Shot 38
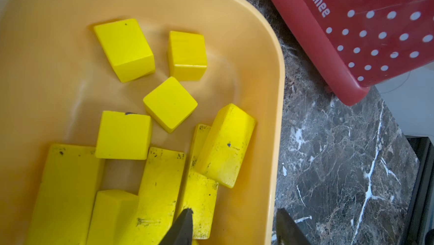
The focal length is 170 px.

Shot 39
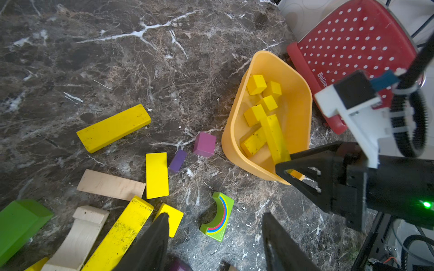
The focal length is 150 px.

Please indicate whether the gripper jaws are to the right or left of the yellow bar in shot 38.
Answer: right
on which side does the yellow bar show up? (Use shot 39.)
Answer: left
